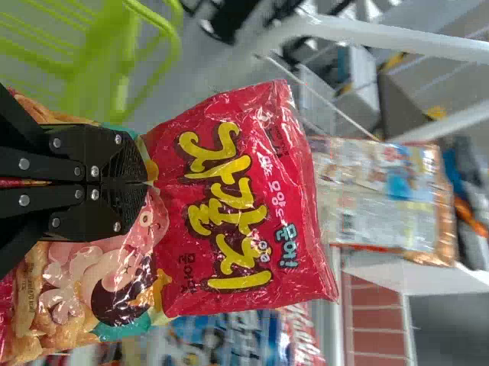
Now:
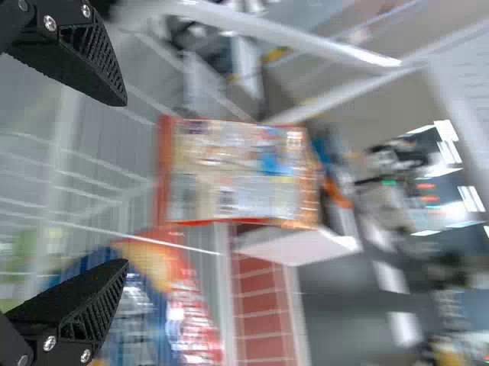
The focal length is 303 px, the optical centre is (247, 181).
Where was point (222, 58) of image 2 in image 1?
[336, 68]
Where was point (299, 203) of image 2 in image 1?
[432, 234]
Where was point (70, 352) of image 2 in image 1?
on the gripper
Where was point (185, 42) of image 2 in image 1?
[300, 57]
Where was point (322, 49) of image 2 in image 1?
[476, 53]
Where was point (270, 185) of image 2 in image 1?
[398, 211]
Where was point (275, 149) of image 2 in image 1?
[405, 170]
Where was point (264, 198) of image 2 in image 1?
[391, 225]
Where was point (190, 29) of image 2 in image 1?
[304, 43]
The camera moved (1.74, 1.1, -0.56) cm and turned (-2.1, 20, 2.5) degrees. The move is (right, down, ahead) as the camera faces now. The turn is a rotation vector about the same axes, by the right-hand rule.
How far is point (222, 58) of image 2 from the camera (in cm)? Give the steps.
Same point in image 1: (336, 68)
Lens distortion: small
Corrected for the turn = (336, 68) rotated by (2.1, -20, -2.5) degrees = (223, 58)
Disparity in x = 223 - 222 = 1 px, too small to triangulate
Estimated depth: about 281.7 cm
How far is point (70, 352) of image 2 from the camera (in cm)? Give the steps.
Same point in image 1: it moves with the camera, so can't triangulate
Estimated depth: about 11.4 cm
